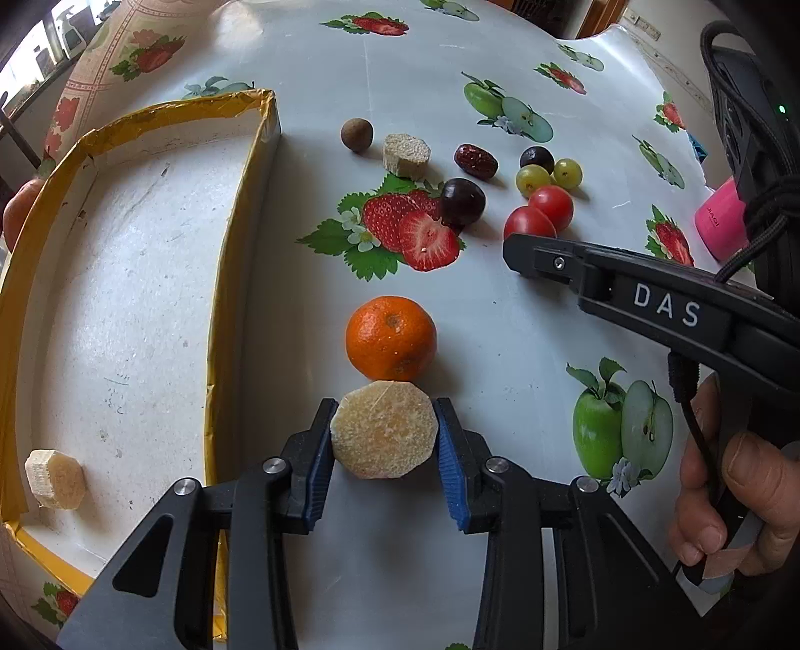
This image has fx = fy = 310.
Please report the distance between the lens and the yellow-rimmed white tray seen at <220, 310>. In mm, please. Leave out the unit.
100

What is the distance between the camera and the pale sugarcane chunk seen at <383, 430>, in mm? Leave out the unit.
98

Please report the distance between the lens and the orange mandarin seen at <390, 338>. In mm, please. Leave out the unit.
111

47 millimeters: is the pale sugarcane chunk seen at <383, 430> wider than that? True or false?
False.

